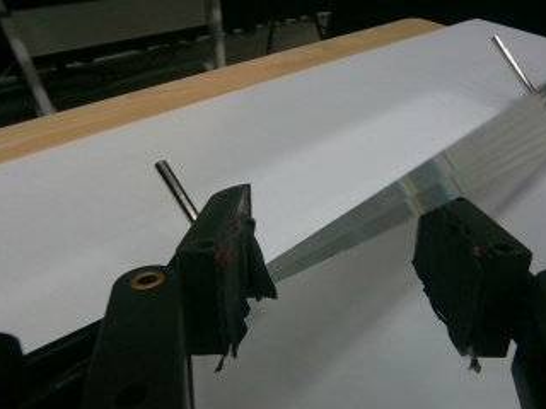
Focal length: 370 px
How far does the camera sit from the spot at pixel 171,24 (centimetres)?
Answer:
about 164.6 cm
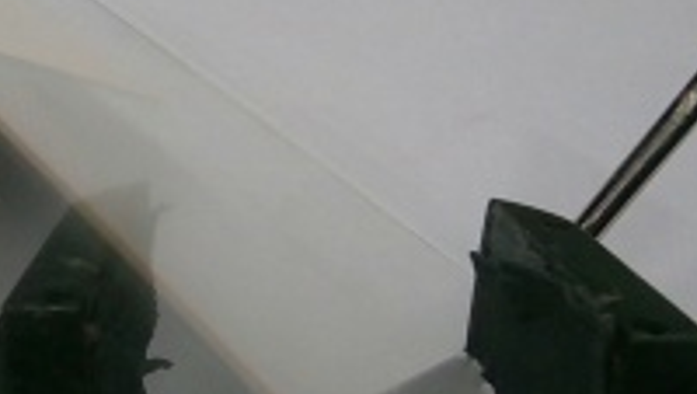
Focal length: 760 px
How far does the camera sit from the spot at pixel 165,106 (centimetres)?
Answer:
about 20.6 cm
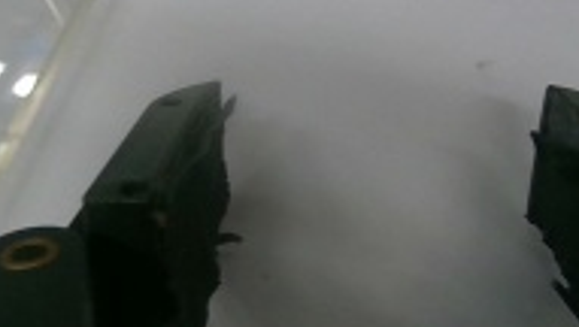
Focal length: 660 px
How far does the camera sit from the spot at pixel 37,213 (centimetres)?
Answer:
about 10.9 cm
